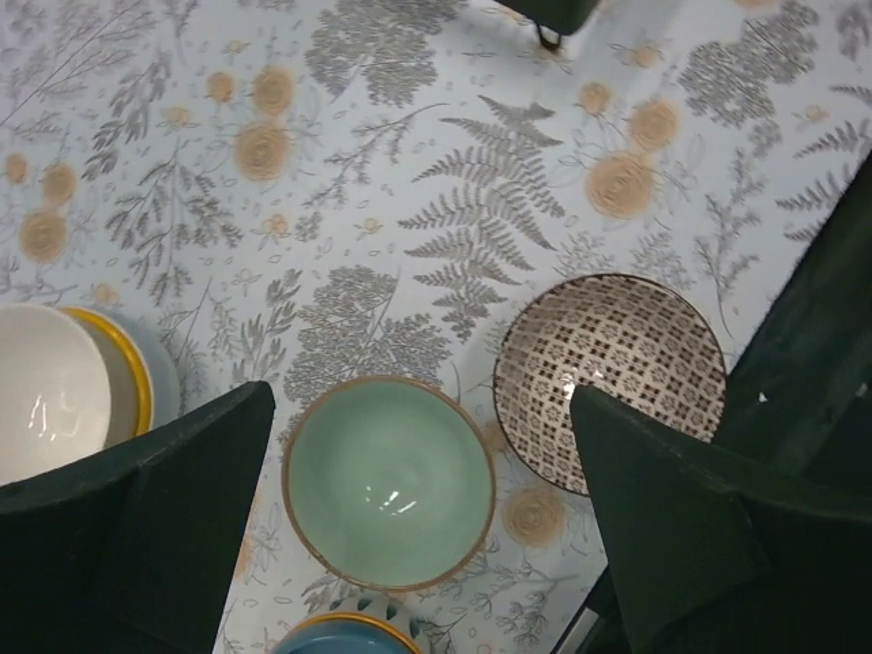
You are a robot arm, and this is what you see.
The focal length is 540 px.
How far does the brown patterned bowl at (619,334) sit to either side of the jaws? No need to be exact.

Approximately 12 centimetres right.

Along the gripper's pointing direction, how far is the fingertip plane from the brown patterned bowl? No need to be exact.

Roughly 12 centimetres ahead of the tips.

